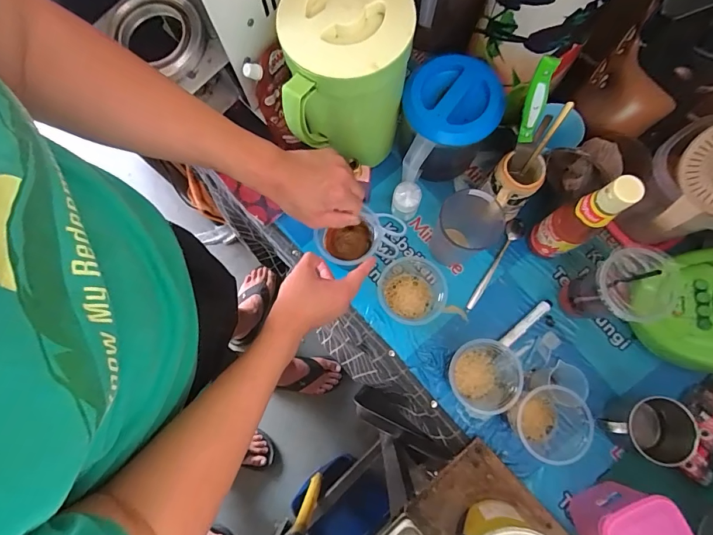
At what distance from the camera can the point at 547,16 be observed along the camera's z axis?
466 millimetres

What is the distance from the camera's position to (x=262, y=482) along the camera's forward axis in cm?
126.9

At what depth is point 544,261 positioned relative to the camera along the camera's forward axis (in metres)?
0.643

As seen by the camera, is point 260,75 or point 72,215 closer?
point 72,215

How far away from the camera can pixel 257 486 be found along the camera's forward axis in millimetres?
1270

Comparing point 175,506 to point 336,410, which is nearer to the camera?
point 175,506

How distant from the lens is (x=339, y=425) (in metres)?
1.251

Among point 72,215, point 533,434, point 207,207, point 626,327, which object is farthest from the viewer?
point 207,207

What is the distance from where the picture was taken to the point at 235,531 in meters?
1.282

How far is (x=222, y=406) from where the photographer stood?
0.360 meters

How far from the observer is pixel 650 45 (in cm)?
39.1

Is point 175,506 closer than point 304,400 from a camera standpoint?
Yes

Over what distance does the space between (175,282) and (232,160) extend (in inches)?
5.74

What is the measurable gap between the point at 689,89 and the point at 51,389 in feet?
2.038

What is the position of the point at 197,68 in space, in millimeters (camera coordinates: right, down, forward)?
(-213, -267, 534)

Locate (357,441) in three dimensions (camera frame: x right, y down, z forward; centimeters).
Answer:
(0.3, 53.1, 121.1)

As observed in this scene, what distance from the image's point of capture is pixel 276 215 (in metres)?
0.665

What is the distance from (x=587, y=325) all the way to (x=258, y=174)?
0.534 meters

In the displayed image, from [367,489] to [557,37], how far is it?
1.175 metres

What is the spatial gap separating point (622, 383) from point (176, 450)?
1.992ft

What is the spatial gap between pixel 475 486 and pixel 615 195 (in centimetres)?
42.1

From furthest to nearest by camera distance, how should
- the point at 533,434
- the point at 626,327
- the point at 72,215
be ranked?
the point at 626,327
the point at 533,434
the point at 72,215

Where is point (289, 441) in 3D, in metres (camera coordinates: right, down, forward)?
(-0.216, 0.562, 1.286)
